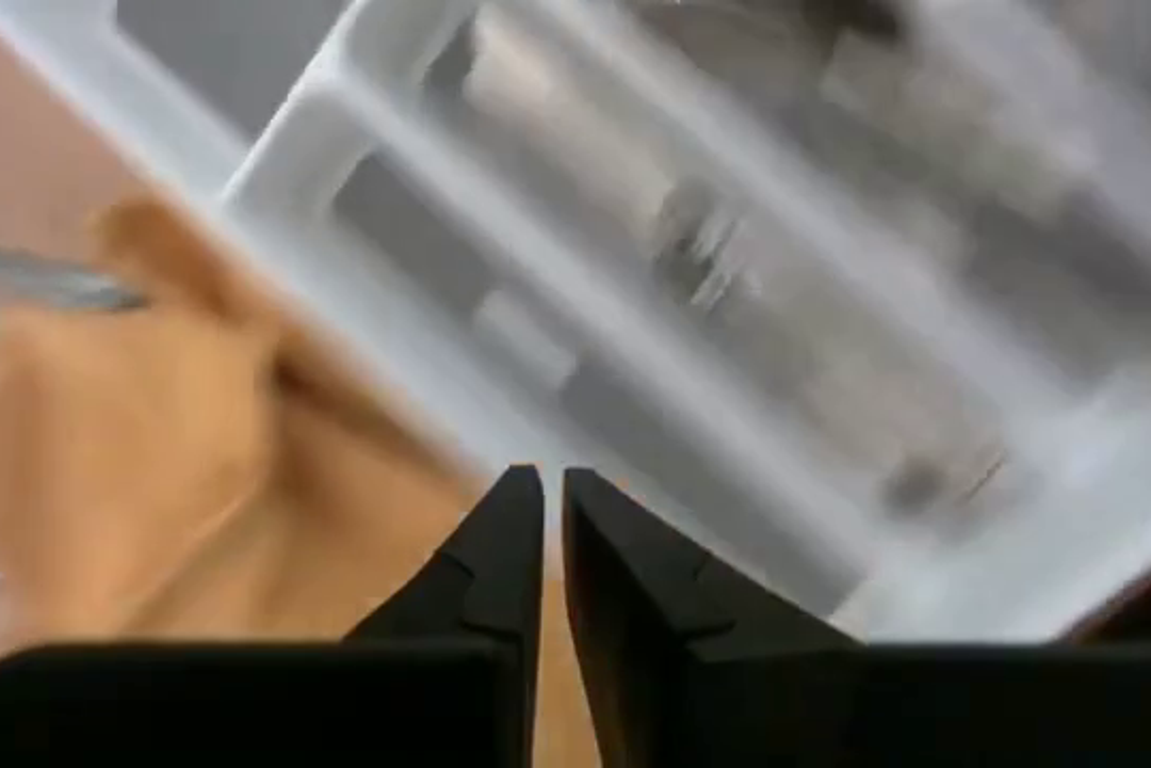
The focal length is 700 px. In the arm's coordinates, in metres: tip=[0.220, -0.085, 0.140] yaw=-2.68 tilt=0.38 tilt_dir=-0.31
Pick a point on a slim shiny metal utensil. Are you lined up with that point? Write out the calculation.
Slim shiny metal utensil: at (69, 286)
Going straight down, the gripper lands at: (629, 396)
Error right in the picture ≈ -0.235 m
Error up in the picture ≈ 0.039 m
Picture right, in the arm's axes = (cos(yaw), sin(yaw)) = (cos(-2.68), sin(-2.68)) = (-0.895, -0.445)
Picture up, in the arm's axes = (-sin(yaw), cos(yaw)) = (0.445, -0.895)
Move = error right × picture right + error up × picture up = -0.235 × (-0.895, -0.445) + 0.039 × (0.445, -0.895) = (0.228, 0.070) m
Target = tip + move = (0.220, -0.085) + (0.228, 0.070) = (0.448, -0.015) m
Distance to move = √(0.228² + 0.070²) = 0.239 m
Lined up (within 0.02 m)? 0.239 ≥ 0.02, so no
